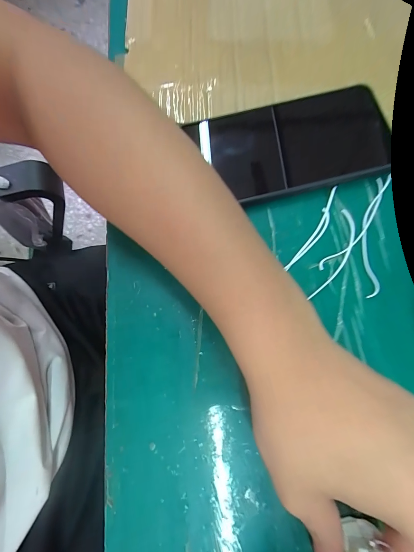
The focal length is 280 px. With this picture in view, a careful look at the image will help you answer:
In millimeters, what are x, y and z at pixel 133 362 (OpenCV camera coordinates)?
(-48, 56, 183)

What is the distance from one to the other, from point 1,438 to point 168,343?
0.639ft

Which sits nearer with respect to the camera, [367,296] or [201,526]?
[201,526]

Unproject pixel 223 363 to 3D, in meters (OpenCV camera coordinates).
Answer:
(0.011, 0.057, 0.182)

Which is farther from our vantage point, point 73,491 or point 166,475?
point 73,491

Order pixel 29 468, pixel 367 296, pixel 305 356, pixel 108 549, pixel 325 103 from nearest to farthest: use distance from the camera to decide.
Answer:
pixel 305 356 → pixel 108 549 → pixel 367 296 → pixel 325 103 → pixel 29 468

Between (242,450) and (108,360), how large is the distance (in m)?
0.10

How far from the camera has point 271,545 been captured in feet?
0.52

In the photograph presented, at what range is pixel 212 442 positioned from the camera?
171 mm

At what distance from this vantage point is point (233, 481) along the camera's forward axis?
0.17 m

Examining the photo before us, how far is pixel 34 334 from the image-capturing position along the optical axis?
0.32 m

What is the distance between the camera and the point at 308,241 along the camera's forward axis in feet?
0.68

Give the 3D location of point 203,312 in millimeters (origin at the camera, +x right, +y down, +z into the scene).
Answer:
(-2, 25, 190)

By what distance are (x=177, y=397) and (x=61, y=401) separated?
199 millimetres

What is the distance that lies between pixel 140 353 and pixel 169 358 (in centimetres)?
2.0

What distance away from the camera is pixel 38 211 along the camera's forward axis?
504 millimetres

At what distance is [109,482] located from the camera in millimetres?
166

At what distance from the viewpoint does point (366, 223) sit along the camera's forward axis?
0.684ft

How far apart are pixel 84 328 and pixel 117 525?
0.803ft

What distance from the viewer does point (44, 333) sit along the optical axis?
0.32 metres

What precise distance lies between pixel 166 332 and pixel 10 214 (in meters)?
0.39

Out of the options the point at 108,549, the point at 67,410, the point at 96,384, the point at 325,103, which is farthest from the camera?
the point at 96,384

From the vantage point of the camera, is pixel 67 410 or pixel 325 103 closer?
pixel 325 103
